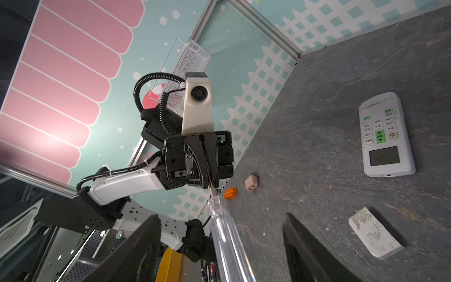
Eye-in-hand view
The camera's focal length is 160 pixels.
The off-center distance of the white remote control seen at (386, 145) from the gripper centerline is 265 millimeters to the right.
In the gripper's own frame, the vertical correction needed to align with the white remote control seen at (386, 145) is 40 millimeters down.
